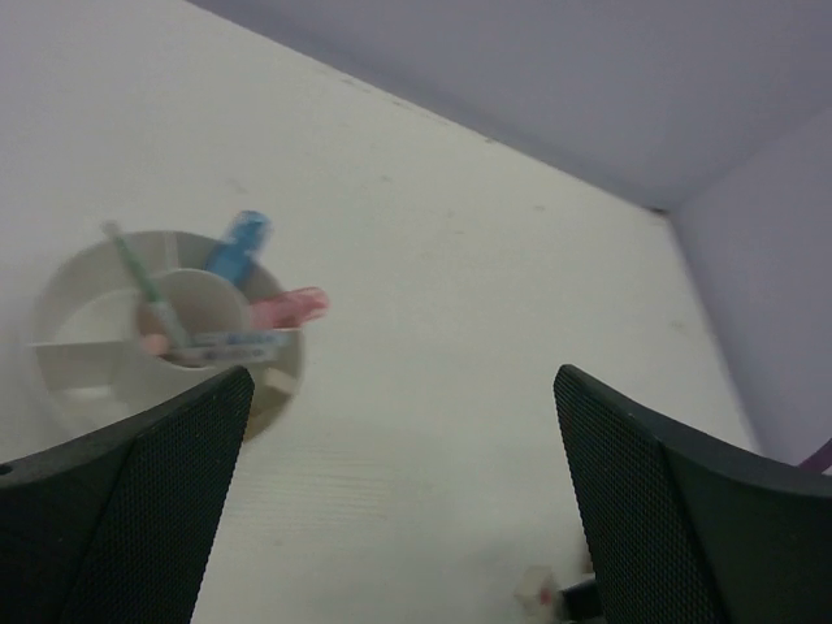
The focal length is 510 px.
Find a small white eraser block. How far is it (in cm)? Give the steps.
Position in the image: (538, 594)
Edges: (514, 594), (559, 594)
Span in the image = 559 − 514 = 45 px
Physical span ≈ 3.1 cm
Depth = focal length × physical span ÷ span in the image = 510 × 3.1 ÷ 45 = 35.1 cm
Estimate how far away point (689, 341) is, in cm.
81.3
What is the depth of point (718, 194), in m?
0.95
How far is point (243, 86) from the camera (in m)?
0.54
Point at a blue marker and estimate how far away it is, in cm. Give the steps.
Position in the image: (232, 256)
Edges: (224, 237), (256, 253)
Span in the image = √((256 − 224)² + (253 − 237)²) = 36 px
Physical span ≈ 2.3 cm
Depth = focal length × physical span ÷ span in the image = 510 × 2.3 ÷ 36 = 32.6 cm
